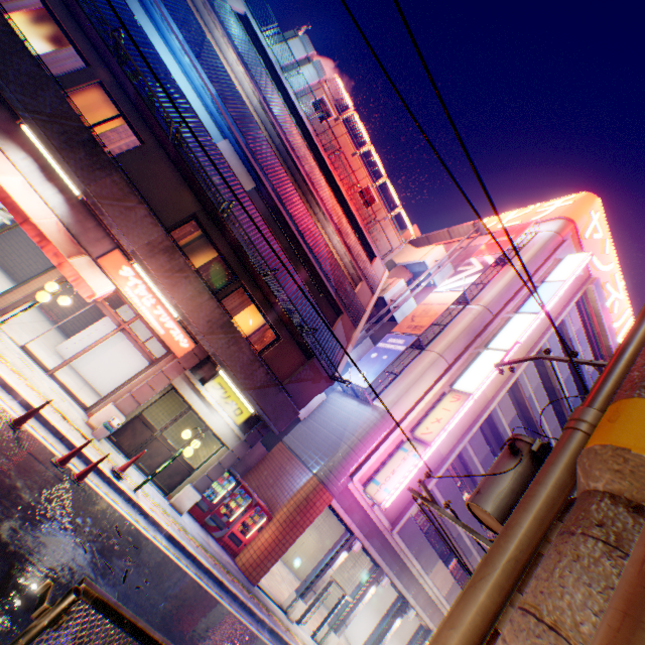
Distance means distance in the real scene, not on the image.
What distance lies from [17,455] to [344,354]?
35.4 feet

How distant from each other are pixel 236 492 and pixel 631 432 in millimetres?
14136

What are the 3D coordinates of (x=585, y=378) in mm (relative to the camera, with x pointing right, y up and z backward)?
(19754, -4209, -24266)

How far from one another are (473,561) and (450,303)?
15.2 metres

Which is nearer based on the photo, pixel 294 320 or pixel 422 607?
pixel 294 320

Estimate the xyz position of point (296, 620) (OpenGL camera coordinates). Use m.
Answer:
(-1.13, -13.14, -14.23)

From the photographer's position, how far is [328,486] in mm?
14422

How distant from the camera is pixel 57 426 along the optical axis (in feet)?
27.9

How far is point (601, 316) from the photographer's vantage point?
24.2m

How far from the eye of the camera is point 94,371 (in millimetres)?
13102

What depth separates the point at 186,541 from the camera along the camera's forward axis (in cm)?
1037

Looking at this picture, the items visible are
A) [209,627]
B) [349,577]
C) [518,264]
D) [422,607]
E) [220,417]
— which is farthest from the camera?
[349,577]

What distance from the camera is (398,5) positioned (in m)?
3.76

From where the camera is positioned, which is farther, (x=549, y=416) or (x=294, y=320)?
(x=549, y=416)

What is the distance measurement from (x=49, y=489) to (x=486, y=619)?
8689 mm

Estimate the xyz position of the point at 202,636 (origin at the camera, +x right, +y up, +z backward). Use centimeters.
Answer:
(-292, -762, -783)

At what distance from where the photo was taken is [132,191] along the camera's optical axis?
978cm

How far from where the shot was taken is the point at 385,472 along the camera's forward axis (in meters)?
14.9

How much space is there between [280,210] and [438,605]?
22451mm

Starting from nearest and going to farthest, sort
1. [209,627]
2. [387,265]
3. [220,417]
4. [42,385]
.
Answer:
[209,627] → [42,385] → [220,417] → [387,265]

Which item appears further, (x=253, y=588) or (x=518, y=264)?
(x=518, y=264)

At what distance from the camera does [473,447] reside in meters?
18.6

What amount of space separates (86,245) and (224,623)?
1201 cm
